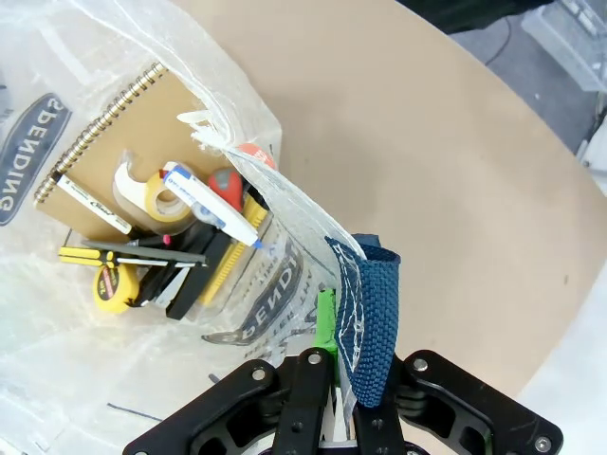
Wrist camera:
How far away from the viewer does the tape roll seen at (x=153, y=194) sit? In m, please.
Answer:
about 0.207 metres
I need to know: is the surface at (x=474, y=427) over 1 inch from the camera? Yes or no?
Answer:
yes
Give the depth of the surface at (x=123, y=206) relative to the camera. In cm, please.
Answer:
about 21.3 centimetres
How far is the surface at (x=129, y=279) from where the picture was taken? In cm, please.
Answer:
about 21.3 centimetres
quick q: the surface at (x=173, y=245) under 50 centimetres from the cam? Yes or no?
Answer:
yes
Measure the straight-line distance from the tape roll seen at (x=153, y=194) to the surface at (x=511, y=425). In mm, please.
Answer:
about 216 millimetres
